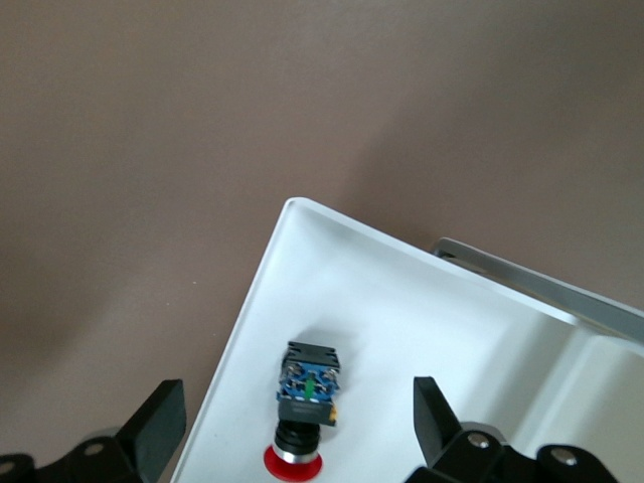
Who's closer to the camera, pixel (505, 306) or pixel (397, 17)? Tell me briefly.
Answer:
pixel (505, 306)
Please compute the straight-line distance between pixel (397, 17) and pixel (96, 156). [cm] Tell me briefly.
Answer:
It's about 31.0 cm.
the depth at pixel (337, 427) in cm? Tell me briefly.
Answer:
I'd say 27.1 cm.
